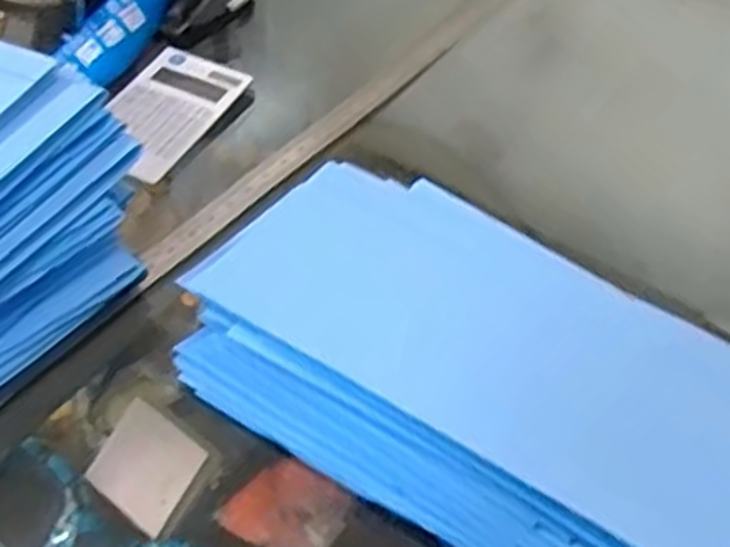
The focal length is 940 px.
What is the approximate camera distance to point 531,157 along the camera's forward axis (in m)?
1.928

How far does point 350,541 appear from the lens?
141.8 centimetres

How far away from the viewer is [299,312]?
91.7cm

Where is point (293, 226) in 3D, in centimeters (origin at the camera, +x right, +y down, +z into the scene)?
(-6.8, -4.5, 87.8)

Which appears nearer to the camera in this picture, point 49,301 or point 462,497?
point 462,497

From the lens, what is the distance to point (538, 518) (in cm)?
63.8

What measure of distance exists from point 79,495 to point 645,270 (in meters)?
1.193

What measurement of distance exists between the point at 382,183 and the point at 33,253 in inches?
12.47

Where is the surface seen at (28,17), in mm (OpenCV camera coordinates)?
(-383, -292, 1043)

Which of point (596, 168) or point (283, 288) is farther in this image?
point (596, 168)

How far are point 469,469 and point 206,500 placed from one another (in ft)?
2.942

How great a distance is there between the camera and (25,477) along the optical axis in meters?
1.476

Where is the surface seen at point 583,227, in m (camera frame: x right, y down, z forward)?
(0.456, -0.098, 1.993)

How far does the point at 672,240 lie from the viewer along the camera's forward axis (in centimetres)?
192.0

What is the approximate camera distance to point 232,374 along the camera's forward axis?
724 millimetres

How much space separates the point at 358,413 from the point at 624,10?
4.010 feet

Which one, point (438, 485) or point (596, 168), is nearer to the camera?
point (438, 485)

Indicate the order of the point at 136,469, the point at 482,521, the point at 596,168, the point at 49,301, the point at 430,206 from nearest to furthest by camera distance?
the point at 482,521 → the point at 49,301 → the point at 430,206 → the point at 136,469 → the point at 596,168

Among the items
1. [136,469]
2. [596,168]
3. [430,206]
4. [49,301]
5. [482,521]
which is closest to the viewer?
[482,521]

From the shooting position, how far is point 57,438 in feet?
5.246

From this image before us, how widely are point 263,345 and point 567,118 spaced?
1268 mm

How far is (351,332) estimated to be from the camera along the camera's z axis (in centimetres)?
90.9

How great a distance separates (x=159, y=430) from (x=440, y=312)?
0.769 metres
